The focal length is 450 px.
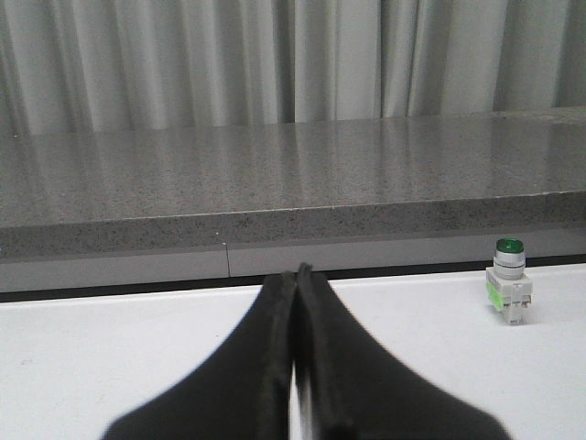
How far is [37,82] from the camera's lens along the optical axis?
3.580 feet

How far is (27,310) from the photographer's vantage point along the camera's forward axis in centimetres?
52.3

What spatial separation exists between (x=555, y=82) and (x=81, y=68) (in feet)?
3.88

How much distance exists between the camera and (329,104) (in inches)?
45.49

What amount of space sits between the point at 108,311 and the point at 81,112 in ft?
2.62

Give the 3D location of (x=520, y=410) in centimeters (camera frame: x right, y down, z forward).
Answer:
(17.3, 16.0, 34.5)

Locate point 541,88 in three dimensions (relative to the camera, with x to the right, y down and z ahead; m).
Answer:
(0.649, -0.291, 1.186)

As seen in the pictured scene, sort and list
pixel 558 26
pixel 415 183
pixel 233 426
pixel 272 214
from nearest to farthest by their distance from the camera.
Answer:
pixel 233 426 → pixel 272 214 → pixel 415 183 → pixel 558 26

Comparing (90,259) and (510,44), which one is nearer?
(90,259)

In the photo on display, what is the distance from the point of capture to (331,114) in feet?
3.81

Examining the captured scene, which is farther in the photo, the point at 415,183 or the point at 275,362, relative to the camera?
the point at 415,183

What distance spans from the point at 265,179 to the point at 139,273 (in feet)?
0.70

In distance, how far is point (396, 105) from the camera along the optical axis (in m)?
1.13

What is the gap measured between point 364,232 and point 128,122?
85.5 centimetres

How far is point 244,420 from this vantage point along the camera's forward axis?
5.9 centimetres

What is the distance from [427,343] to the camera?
42.6 centimetres

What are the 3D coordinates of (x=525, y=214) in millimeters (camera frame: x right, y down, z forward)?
(269, 18, 526)

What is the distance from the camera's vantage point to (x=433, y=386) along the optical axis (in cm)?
6.8

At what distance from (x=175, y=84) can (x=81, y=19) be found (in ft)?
0.81

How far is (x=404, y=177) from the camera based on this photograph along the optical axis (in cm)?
61.2

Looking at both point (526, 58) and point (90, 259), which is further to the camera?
point (526, 58)

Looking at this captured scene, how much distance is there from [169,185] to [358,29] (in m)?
0.66

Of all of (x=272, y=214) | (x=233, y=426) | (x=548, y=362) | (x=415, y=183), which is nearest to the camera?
(x=233, y=426)
